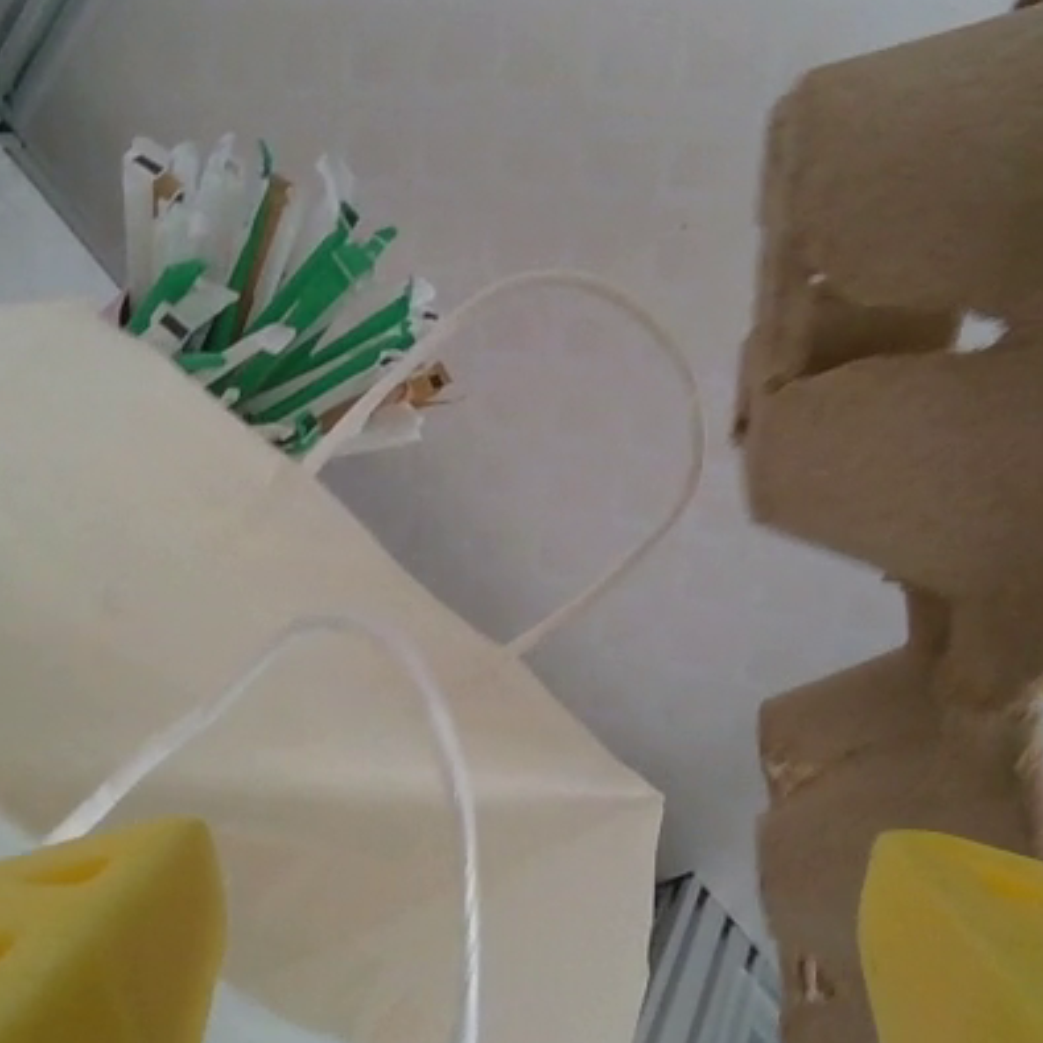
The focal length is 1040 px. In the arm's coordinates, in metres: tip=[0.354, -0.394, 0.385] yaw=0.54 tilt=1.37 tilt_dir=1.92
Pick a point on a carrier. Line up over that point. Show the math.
Carrier: pixel (988, 452)
Going straight down, the gripper lands: left of the image
Error right in the image ≈ 0.034 m
Error up in the image ≈ 0.052 m
Image right, in the arm's axes = (cos(yaw), sin(yaw)) = (cos(0.54), sin(0.54)) = (0.858, 0.514)
Image up, in the arm's axes = (-sin(yaw), cos(yaw)) = (-0.514, 0.858)
Move = error right × image right + error up × image up = 0.034 × (0.858, 0.514) + 0.052 × (-0.514, 0.858) = (0.002, 0.062) m
New position = tip + move = (0.354, -0.394) + (0.002, 0.062) = (0.356, -0.332) m
Distance to move = √(0.002² + 0.062²) = 0.062 m
Lined up before the move (within 0.02 m)? 0.062 ≥ 0.02, so no
